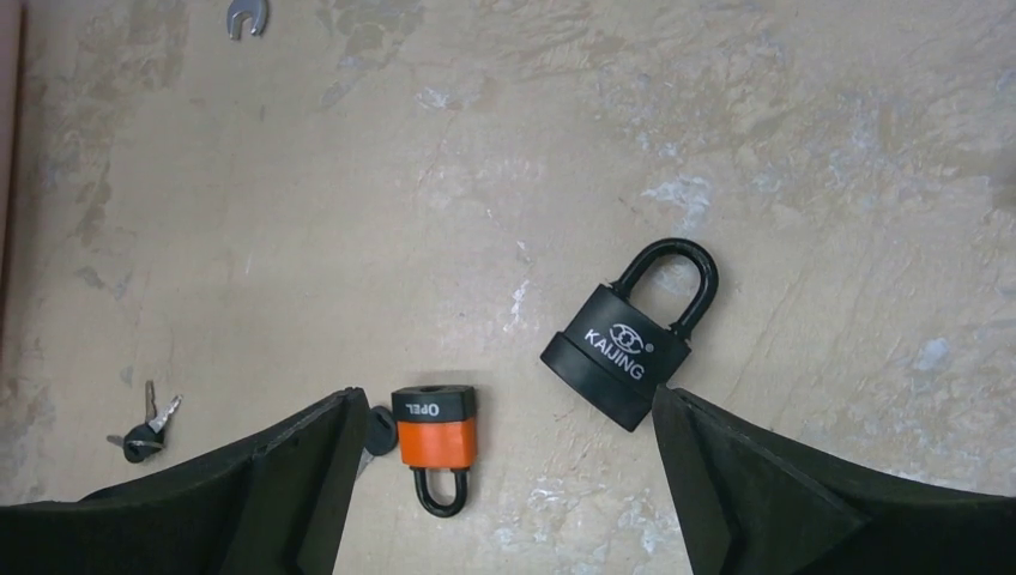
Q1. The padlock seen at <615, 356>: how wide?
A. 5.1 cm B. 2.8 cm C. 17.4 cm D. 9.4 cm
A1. A.

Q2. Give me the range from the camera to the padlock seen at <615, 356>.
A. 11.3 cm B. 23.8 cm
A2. B.

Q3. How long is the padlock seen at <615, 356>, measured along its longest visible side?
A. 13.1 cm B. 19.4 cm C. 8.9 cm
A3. C.

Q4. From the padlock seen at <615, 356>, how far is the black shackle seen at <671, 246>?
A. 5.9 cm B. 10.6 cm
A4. A.

